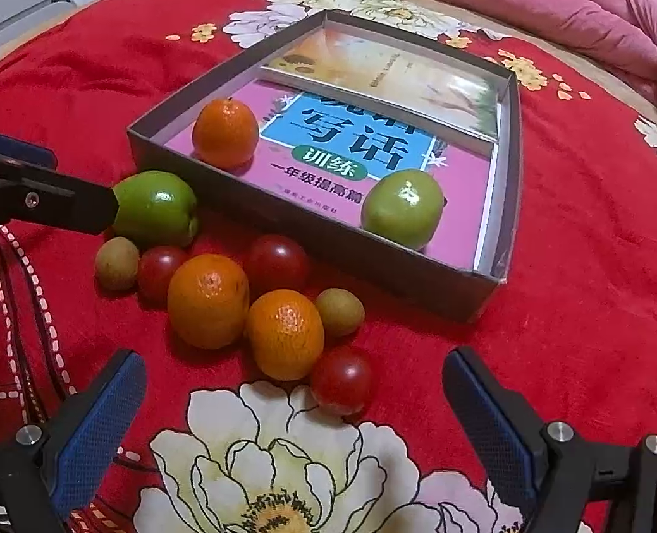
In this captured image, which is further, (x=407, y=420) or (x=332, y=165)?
(x=332, y=165)

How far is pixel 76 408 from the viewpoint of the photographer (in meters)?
0.07

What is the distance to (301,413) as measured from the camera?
15.9 cm

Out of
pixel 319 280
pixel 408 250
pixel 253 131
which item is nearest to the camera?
pixel 408 250

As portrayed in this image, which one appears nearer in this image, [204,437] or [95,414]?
[95,414]

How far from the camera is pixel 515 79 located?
1.078 feet

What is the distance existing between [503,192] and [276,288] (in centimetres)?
16.4

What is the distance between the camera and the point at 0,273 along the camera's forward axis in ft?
0.55

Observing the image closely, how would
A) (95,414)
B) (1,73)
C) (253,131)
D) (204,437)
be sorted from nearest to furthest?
(95,414)
(204,437)
(253,131)
(1,73)

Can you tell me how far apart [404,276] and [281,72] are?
213mm

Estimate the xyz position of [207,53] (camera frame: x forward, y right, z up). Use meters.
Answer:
(0.313, -0.112, 0.200)

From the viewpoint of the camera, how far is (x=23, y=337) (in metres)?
0.15

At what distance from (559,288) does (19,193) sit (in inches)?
10.42

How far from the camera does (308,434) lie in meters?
0.15

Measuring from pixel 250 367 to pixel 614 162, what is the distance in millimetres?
371

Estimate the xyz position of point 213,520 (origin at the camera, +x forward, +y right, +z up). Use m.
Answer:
(0.128, -0.044, -0.105)

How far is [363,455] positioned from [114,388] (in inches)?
4.11

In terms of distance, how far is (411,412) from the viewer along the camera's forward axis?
16.0 cm

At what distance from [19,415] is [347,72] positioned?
0.35 m

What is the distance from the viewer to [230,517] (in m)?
0.13

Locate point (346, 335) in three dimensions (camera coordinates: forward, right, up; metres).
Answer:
(0.182, 0.009, -0.033)

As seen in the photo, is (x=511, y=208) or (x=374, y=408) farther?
(x=511, y=208)

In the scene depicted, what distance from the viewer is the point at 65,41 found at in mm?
325
